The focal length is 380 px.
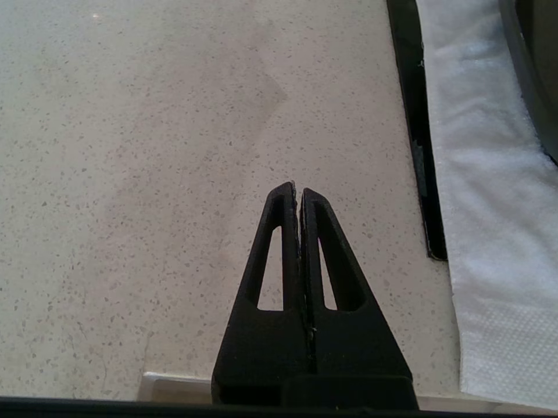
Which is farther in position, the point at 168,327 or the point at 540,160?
the point at 540,160

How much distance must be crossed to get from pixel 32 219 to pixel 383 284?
0.296 metres

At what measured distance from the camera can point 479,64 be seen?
417mm

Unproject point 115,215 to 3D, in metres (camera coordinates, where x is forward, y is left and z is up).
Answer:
(0.313, 0.139, -0.006)

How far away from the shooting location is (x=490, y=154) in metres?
0.362

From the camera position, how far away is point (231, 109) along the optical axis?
38.6 centimetres

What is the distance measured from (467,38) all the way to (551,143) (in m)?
0.179

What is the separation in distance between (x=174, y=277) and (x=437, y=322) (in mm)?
203

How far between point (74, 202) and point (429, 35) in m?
0.427

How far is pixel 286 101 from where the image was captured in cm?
39.7

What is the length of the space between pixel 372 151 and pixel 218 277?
0.629 feet

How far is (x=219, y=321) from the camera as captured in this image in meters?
0.276

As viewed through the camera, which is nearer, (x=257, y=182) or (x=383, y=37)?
(x=257, y=182)

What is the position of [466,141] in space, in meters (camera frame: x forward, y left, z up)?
(0.370, -0.178, 0.064)

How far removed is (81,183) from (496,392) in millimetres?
365

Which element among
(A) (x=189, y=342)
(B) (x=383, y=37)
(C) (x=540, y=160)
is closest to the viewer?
(A) (x=189, y=342)

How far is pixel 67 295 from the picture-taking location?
27.7 cm

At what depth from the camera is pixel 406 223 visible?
331mm

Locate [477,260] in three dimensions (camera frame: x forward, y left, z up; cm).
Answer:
(31.0, -15.8, -4.2)

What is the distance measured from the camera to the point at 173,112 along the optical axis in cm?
37.7

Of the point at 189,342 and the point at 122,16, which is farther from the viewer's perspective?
the point at 122,16

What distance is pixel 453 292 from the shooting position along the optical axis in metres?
0.301

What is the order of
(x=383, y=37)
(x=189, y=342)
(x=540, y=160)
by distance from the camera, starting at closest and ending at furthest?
(x=189, y=342) < (x=540, y=160) < (x=383, y=37)
